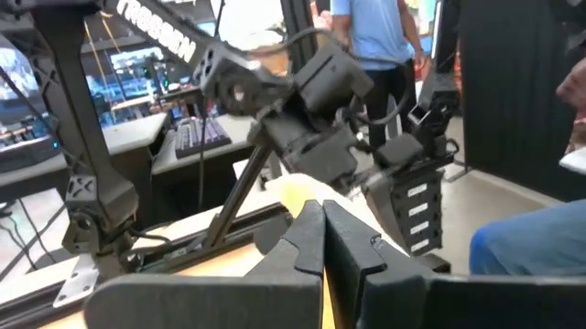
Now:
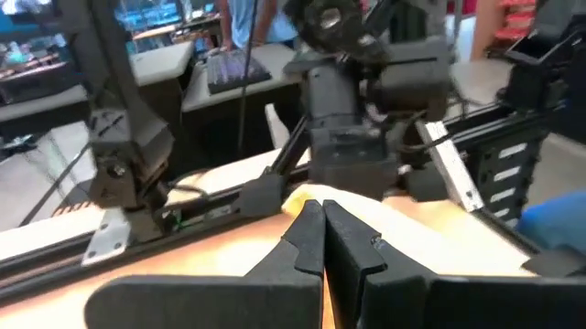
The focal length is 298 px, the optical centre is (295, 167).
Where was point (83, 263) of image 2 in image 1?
[54, 305]
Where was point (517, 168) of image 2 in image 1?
[426, 204]
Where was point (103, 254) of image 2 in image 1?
[73, 296]
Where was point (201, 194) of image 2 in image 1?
[165, 240]
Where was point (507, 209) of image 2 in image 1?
[427, 240]
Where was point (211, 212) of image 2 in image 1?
[169, 254]
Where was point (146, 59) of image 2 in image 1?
[121, 130]
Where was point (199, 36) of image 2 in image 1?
[175, 105]
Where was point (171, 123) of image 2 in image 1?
[137, 184]
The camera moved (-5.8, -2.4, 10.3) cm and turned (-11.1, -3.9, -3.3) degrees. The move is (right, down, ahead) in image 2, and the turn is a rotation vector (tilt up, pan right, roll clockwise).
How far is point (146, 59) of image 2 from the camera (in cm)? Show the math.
Same point in image 1: (121, 130)
Lens distortion: small
Without the rotation = (121, 130) rotated by (11.1, 3.9, 3.3) degrees = (144, 62)
Parallax in y = 62 - 59 = 3 px, too small to triangulate
Estimated depth ≈ 85.0 cm
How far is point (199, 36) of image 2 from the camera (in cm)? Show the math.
Same point in image 1: (175, 105)
Lens distortion: small
Without the rotation = (175, 105) rotated by (11.1, 3.9, 3.3) degrees = (197, 37)
Parallax in x = 197 - 199 = -2 px, too small to triangulate
Estimated depth ≈ 280.4 cm
